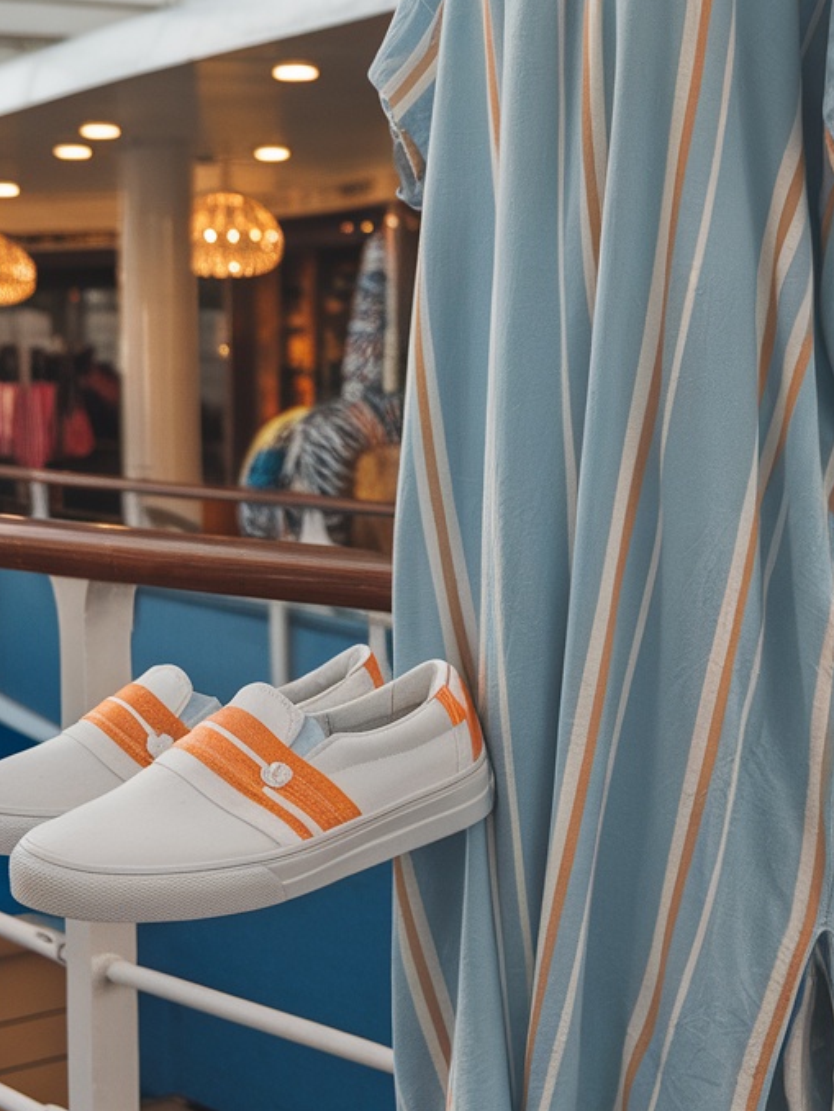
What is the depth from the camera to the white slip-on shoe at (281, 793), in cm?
83.2
